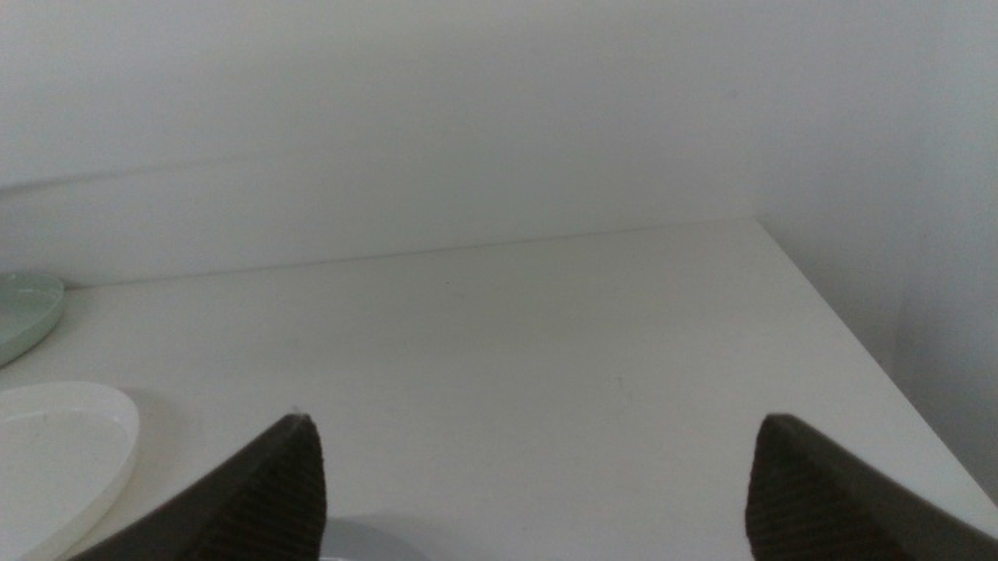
1. With respect to the gripper, is the white bowl at [55, 452] located on the left or on the right?
[1] left [2] right
[1]
2. Going 7 inches along the direction the fingers point: short of the white bowl at [55, 452] still?
[1] No [2] Yes
[2]
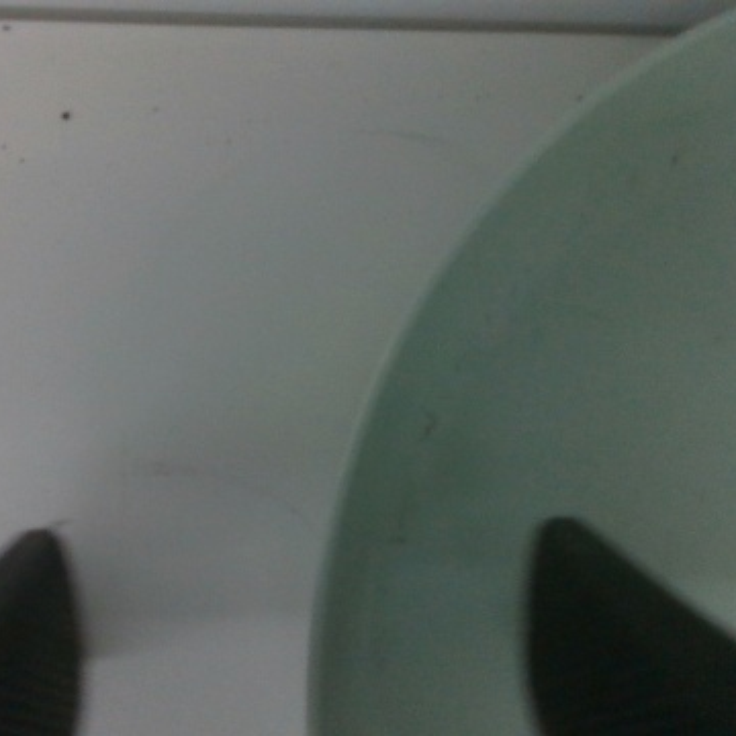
3. With respect to the gripper, is the green bowl at [659, 369] located on the left or on the right?
[1] right [2] left
[1]
4. Going 0.6 inches along the direction the fingers point: short of the green bowl at [659, 369] still?
[1] No [2] Yes
[2]
